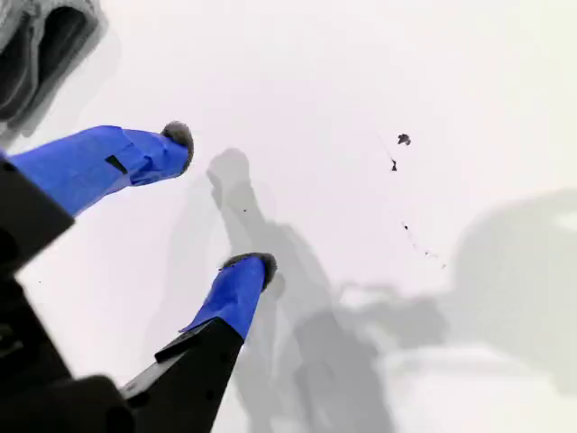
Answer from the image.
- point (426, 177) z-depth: 0.13 m.
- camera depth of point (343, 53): 0.14 m.
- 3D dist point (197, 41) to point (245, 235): 0.08 m.
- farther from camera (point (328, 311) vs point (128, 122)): Point (128, 122).
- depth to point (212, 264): 0.17 m.
